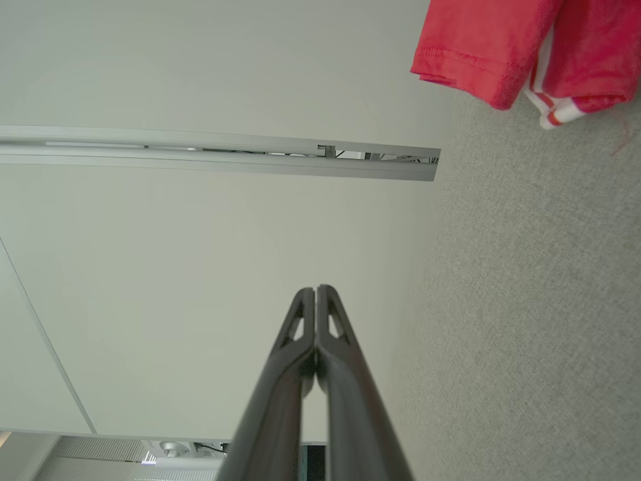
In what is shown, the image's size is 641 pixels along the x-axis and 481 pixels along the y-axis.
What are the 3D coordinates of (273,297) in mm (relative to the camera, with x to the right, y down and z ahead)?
(-121, 147, 834)

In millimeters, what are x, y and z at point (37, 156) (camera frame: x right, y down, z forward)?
(-573, -171, 655)

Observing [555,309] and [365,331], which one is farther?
[365,331]

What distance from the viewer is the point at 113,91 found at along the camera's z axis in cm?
62.8

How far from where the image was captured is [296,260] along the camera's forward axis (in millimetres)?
790

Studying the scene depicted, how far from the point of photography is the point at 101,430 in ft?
3.370

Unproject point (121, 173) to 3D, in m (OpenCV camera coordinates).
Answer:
(-0.413, -0.139, 0.683)

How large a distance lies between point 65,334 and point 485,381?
103.8cm

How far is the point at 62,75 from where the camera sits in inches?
24.06

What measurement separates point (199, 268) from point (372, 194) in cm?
44.6

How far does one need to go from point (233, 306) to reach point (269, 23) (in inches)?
24.36

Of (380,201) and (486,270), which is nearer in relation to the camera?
(486,270)

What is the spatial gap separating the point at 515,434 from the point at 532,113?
0.207 metres

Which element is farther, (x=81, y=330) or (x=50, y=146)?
(x=81, y=330)

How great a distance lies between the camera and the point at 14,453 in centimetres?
197.6

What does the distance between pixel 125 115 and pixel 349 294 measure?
621 millimetres

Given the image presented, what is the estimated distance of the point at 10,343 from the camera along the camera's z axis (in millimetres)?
860

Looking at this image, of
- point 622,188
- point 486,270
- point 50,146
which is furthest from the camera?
point 50,146

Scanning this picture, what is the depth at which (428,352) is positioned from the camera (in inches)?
14.08

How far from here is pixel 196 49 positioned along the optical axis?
60.6 centimetres

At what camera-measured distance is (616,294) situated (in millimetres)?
146

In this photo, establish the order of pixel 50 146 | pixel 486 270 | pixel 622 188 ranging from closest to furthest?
1. pixel 622 188
2. pixel 486 270
3. pixel 50 146

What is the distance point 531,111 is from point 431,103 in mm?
470
